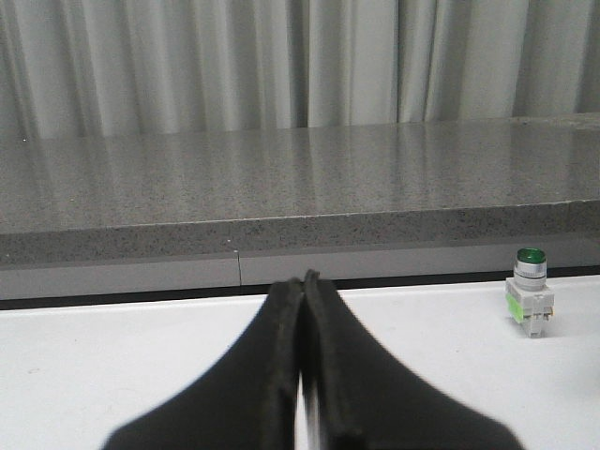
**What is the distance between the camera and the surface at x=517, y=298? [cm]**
Approximately 43.7cm

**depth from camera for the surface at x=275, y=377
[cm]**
Approximately 7.5cm

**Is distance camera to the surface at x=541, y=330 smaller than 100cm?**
Yes

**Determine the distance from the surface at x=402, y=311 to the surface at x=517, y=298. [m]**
Approximately 0.115m

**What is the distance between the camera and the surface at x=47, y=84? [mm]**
Approximately 1102mm

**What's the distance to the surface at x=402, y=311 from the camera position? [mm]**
Approximately 496mm

